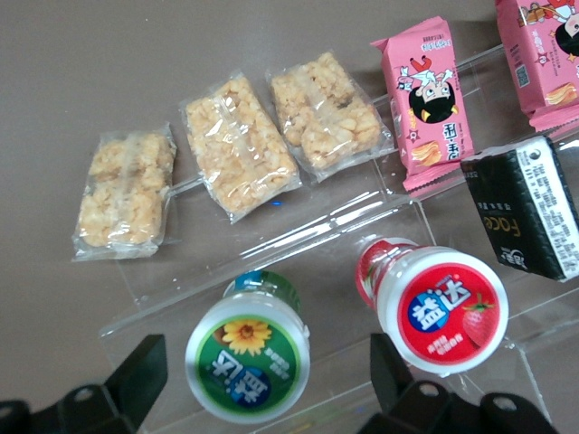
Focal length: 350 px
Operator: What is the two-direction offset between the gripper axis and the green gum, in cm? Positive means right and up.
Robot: -1.0, -0.6
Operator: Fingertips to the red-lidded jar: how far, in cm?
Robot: 7.6
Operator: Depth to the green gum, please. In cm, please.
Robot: 15.0
